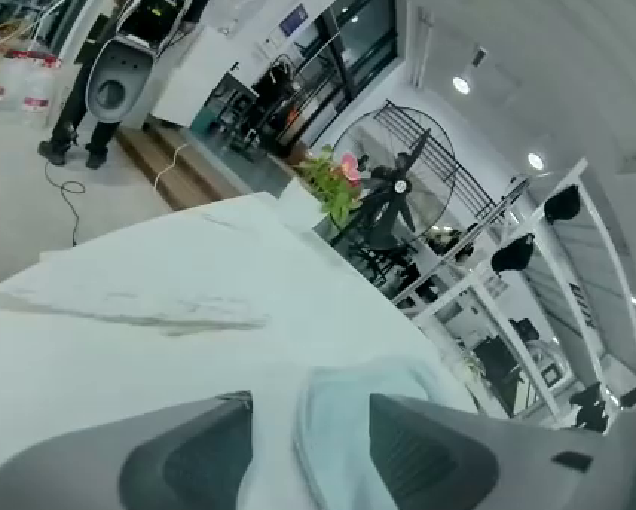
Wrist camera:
Can you tell how far pixel [508, 357] is from the camera? Reply in plain English. -> It's 1.95 m away.
Which one is more in the foreground, pixel [346, 385] or pixel [237, 179]? Reply in plain English. -> Going with pixel [346, 385].
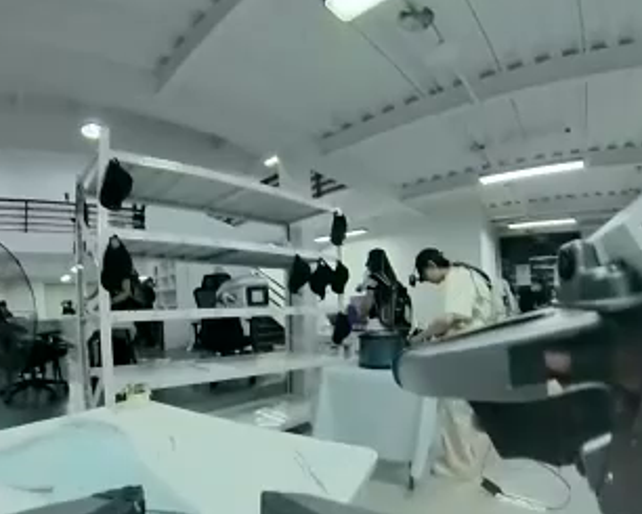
Can you tell how far pixel [9, 317] is from the camera? Reply in plain English. -> It's 0.97 m away.
Which one is more in the foreground, pixel [34, 267] or pixel [408, 468]? Reply in plain English. -> Going with pixel [408, 468].
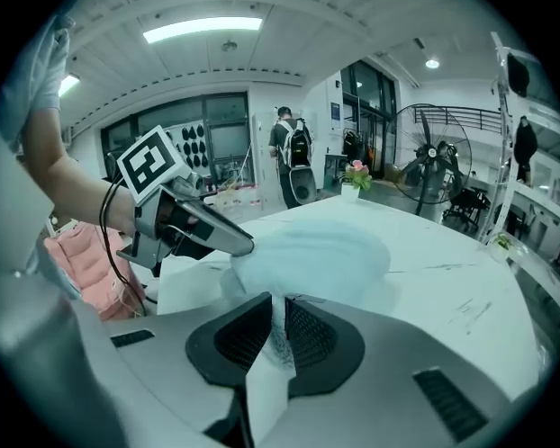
Can you tell how far pixel [268, 108] is from the camera? Reply in plain English. -> It's 2.33 m away.
Which one is more in the foreground, pixel [270, 183] or pixel [338, 155]? Reply in plain English. -> Going with pixel [270, 183].
